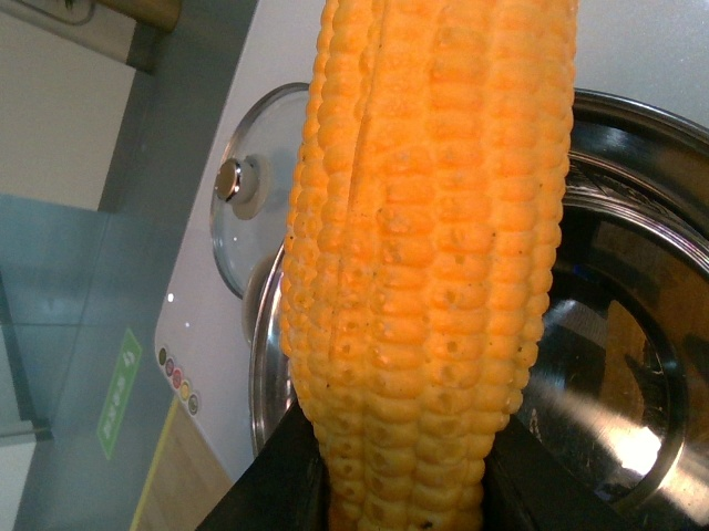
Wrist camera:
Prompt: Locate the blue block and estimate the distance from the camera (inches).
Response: I don't see any blue block in this image.

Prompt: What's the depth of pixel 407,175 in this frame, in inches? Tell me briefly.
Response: Roughly 2.5 in.

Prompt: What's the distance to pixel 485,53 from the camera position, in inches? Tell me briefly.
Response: It's about 2.5 in away.

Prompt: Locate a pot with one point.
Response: 630,331

